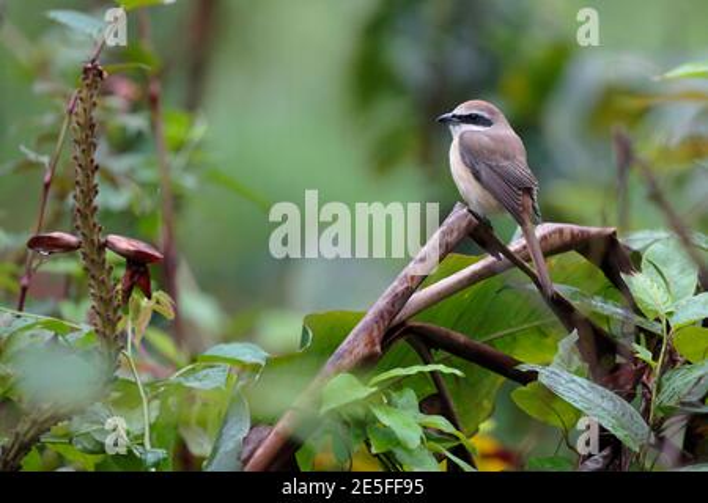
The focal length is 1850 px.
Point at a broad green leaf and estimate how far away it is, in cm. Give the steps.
Location: (486, 326)
Edges: (425, 395), (551, 263)
Apparent size = √((551 - 425)² + (395 - 263)²) = 182 px
True size ≈ 15.4 cm
Distance from the camera = focal length × true size / apparent size = 1850 × 15.4 / 182 = 156.5 cm
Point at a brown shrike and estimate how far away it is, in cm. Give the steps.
Location: (494, 172)
Edges: (461, 104), (553, 291)
Apparent size = √((553 - 461)² + (291 - 104)²) = 208 px
True size ≈ 19.7 cm
Distance from the camera = focal length × true size / apparent size = 1850 × 19.7 / 208 = 175.2 cm
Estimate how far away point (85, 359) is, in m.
1.377
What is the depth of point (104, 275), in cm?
131.4
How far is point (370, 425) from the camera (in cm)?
136.7
